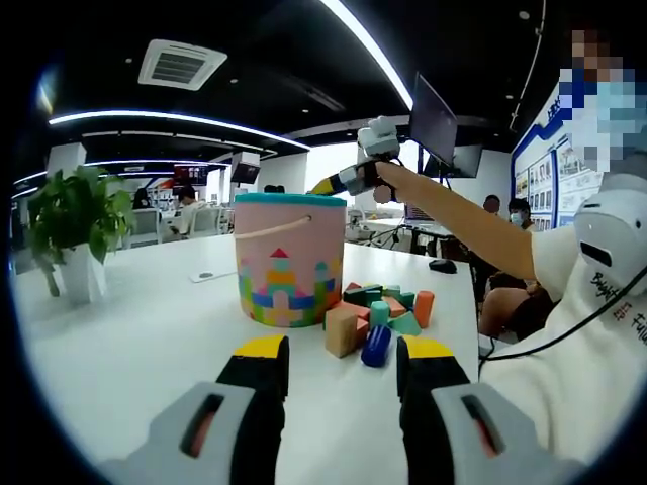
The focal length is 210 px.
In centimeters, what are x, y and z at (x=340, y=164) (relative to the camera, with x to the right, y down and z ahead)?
(6.2, -216.0, 531.6)

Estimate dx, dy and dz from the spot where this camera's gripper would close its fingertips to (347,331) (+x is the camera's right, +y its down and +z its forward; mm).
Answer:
(14, 55, 123)

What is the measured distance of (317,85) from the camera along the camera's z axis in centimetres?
270.9

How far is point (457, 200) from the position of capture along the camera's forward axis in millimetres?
319

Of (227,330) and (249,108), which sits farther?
(249,108)

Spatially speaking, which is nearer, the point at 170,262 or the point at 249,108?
the point at 170,262

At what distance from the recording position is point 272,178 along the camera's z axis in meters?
6.379

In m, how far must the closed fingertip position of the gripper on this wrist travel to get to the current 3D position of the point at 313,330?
0.205

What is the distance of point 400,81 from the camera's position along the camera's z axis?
1985mm

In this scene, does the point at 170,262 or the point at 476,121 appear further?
the point at 476,121

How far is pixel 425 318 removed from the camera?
31.9cm

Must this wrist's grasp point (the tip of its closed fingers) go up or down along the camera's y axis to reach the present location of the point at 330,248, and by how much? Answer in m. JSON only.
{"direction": "up", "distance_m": 0.048}

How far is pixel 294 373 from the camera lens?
216 mm

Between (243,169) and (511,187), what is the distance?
5.205 meters

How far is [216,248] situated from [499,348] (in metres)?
0.945

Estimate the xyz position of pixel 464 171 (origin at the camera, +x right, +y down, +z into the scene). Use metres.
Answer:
(1.023, -0.607, 1.425)

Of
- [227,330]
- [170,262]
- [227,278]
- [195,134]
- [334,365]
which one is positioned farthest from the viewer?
[195,134]

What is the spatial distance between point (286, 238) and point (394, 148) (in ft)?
0.802

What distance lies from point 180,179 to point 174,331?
337.6 centimetres

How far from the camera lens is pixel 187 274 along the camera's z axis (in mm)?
472

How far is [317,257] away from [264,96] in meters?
3.949

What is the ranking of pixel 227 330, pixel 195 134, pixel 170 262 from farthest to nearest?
pixel 195 134 → pixel 170 262 → pixel 227 330

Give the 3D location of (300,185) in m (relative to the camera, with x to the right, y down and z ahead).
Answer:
(-1.069, -1.757, 5.910)

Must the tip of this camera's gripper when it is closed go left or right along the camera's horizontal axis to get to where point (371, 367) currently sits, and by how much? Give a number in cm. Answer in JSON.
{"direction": "right", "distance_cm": 4.5}

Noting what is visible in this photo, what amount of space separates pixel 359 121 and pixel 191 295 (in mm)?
4733

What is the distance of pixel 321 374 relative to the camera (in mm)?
219

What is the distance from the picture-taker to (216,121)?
9.888 ft
